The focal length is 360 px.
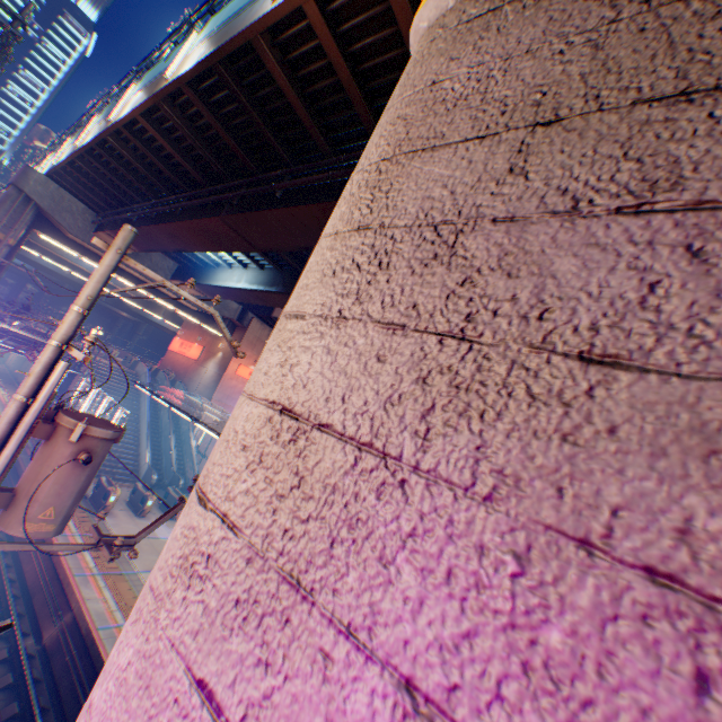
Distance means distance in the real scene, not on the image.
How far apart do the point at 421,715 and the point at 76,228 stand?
1190 inches

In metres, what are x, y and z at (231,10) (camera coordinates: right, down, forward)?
(-3.33, -9.03, 9.30)

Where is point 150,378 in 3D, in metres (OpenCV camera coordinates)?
(-17.97, 1.49, 30.83)

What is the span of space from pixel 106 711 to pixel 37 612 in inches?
679

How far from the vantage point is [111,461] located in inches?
942

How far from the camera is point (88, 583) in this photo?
1310 cm

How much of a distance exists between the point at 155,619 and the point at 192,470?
30877 mm

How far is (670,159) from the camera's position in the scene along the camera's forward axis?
2.99ft

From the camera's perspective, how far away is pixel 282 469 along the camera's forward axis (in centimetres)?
118

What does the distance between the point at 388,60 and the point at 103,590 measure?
18346 mm

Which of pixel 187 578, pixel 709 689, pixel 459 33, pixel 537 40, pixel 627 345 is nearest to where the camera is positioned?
pixel 709 689

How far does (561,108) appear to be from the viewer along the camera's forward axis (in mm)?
1173

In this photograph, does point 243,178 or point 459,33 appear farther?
point 243,178

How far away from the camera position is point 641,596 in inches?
24.7

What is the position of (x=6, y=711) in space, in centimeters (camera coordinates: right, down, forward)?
(-900, 888, 916)

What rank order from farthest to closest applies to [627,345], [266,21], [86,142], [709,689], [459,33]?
[86,142] → [266,21] → [459,33] → [627,345] → [709,689]

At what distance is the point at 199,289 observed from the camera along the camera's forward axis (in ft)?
87.2

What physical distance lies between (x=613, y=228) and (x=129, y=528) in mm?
22858

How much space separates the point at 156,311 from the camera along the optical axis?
41656mm

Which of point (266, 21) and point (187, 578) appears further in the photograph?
point (266, 21)

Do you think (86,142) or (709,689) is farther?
(86,142)

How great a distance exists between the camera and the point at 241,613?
105 cm

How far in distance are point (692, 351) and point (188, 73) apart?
41.5 ft
